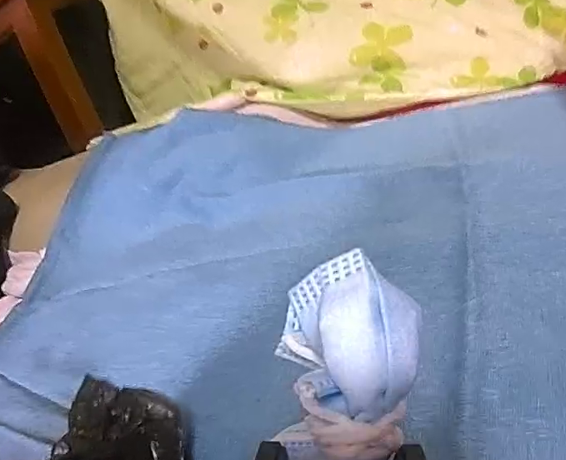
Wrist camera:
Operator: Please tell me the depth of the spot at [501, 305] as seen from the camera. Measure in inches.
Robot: 10.3in
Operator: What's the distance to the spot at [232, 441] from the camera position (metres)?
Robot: 0.256m
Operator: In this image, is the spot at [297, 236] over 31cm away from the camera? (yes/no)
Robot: Yes
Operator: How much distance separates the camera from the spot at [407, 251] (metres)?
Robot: 0.347m
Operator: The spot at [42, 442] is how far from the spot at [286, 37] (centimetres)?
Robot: 68.3cm
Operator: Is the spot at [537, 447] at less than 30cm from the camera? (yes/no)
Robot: Yes
